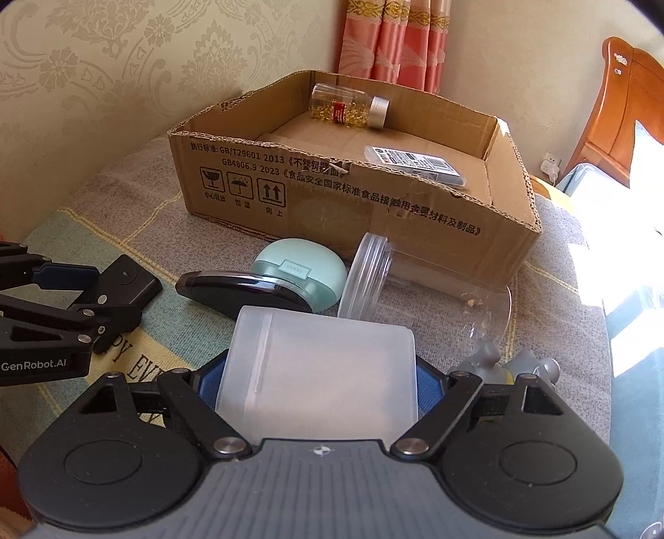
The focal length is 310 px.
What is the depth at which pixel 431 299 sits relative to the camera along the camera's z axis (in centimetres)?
20.1

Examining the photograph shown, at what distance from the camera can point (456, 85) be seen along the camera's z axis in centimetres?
101.4

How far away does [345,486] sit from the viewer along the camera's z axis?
4.6cm

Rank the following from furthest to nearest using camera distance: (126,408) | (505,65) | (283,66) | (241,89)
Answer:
(505,65), (283,66), (241,89), (126,408)

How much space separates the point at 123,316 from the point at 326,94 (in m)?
0.315

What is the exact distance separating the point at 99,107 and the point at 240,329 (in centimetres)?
33.2

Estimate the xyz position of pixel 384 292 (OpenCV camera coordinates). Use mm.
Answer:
(42, 5, 203)

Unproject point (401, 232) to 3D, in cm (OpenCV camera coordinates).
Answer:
(4.7, -3.0, 17.5)

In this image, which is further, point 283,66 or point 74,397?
point 283,66

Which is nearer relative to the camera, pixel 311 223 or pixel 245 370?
pixel 245 370

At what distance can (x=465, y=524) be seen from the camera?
0.110ft

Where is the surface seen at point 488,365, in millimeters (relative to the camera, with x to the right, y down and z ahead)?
(81, 39, 131)

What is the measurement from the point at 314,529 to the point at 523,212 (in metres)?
0.201

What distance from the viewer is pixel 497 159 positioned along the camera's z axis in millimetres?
266

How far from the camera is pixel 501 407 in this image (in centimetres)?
7.7

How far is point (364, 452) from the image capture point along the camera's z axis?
5.5cm

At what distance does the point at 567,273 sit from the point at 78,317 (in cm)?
38.1

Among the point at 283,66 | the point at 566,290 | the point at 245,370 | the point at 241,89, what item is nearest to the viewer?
the point at 245,370

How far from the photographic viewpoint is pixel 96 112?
0.239 meters

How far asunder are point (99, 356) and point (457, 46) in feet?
4.706

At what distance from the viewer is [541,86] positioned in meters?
0.829

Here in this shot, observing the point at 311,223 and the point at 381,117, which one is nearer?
the point at 311,223

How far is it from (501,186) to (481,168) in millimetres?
94
